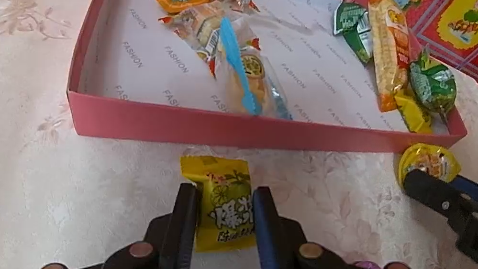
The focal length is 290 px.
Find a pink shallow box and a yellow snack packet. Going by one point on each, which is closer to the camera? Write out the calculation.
Pink shallow box: pixel (123, 24), depth ≈ 17.8 cm
Yellow snack packet: pixel (227, 222), depth ≈ 11.3 cm
Compare the depths: 11.3 < 17.8
Closer: yellow snack packet
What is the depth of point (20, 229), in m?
0.097
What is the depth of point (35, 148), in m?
0.119
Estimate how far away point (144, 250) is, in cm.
7.9
